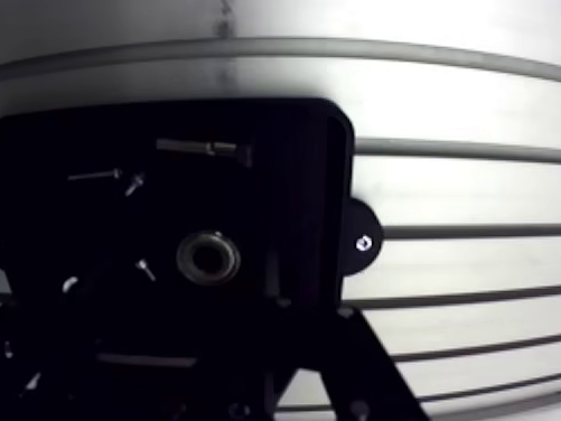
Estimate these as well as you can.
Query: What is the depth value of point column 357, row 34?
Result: 19.1 centimeters
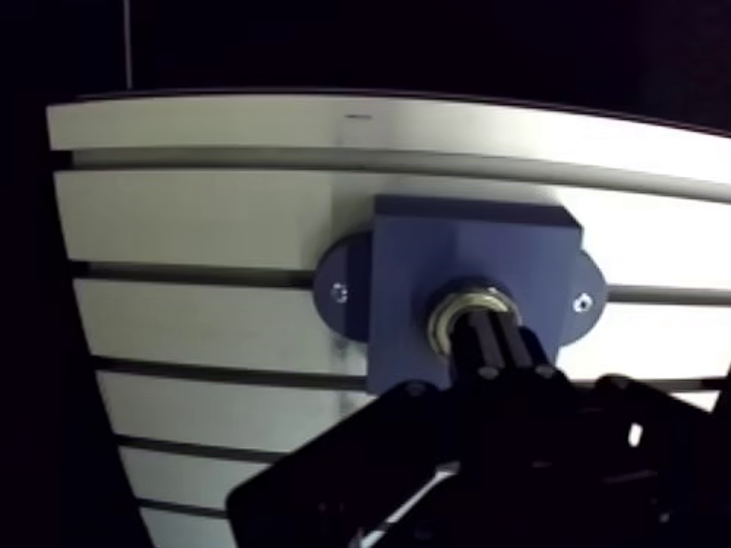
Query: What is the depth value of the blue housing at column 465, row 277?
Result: 19.9 centimeters
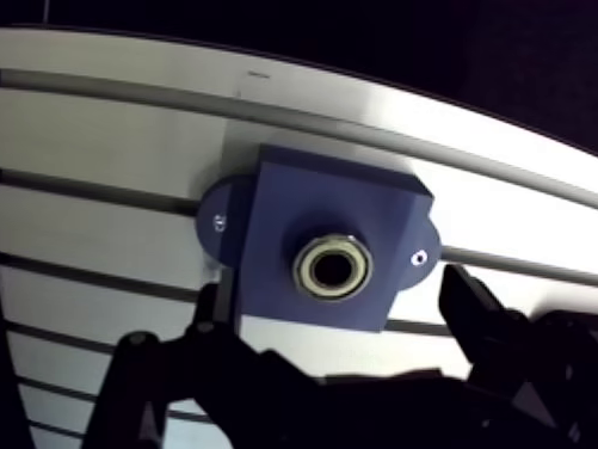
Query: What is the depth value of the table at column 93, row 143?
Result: 19.1 centimeters
